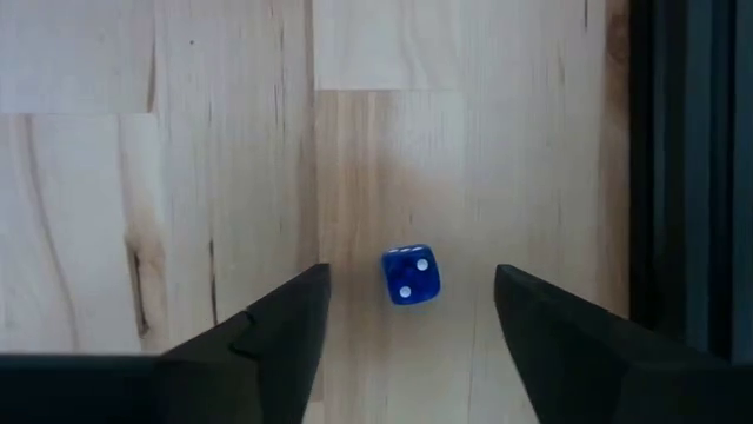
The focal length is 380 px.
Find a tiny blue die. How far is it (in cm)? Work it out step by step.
Pixel: (410, 275)
Endpoints: (405, 247), (418, 303)
Size in pixels = sqrt((418 - 405)**2 + (303 - 247)**2) = 57 px
Physical size ~ 1.5 cm
Distance = focal length * physical size / size in pixels = 380 * 1.5 / 57 = 10.0 cm
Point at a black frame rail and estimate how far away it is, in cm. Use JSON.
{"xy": [677, 177], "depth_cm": 10.2}
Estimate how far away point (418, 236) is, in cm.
11.4
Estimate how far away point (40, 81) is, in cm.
10.4
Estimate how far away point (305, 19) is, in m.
0.109
